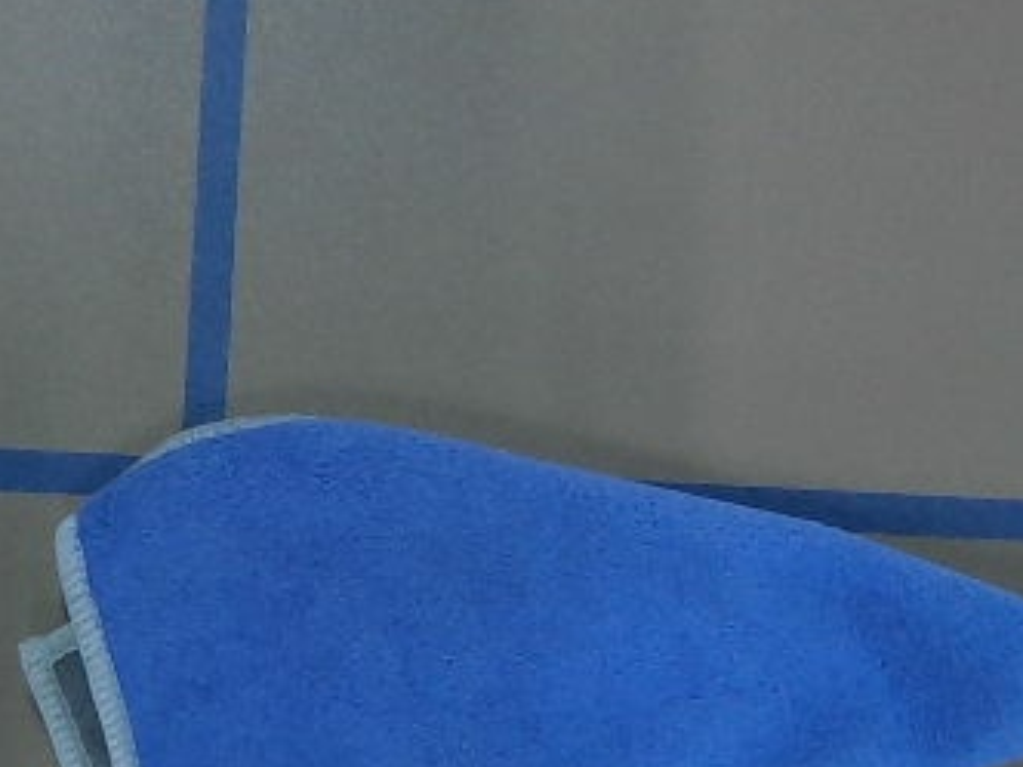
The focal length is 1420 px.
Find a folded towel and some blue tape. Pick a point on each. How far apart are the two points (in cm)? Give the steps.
Folded towel: at (562, 731), depth ≈ 33.4 cm
Blue tape: at (223, 146), depth ≈ 34.3 cm
Gap in the image plane ≈ 16.1 cm
Depth gap = 34.3 - 33.4 = 0.9 cm
Straight-line distance = √(gap in the image plane² + depth gap²) = √(16.1² + 0.9²) = 16.1 cm
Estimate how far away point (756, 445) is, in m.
0.350
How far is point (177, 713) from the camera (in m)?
0.332
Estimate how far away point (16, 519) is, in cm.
33.8
